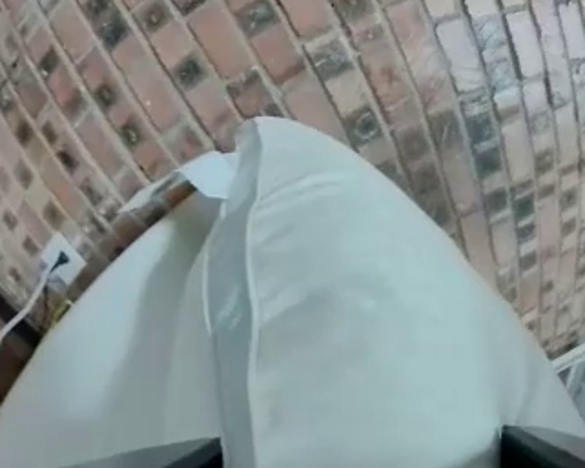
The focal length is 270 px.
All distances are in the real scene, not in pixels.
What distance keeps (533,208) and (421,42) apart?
0.383m

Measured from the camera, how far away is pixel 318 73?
0.390 metres

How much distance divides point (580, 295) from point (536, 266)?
27.1 cm

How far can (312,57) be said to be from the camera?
15.04 inches

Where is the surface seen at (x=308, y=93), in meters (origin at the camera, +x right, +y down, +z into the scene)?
(0.016, -0.205, 0.402)

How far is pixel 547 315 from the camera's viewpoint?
1.769 ft

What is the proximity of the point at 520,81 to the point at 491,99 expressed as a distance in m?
0.068

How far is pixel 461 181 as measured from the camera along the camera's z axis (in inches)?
16.82

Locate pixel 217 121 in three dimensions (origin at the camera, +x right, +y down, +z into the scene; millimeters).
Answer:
(-114, -168, 425)

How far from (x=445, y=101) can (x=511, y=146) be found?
0.503ft

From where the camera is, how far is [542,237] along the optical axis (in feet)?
1.479

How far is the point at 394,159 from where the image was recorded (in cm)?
42.7

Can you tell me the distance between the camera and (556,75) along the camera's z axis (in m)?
0.328

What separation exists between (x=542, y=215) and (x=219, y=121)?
628mm

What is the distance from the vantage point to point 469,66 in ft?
1.166

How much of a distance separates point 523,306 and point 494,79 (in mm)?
557

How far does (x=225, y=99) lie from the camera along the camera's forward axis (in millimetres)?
413

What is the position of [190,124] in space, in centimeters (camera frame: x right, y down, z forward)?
(-15.7, -16.6, 42.9)
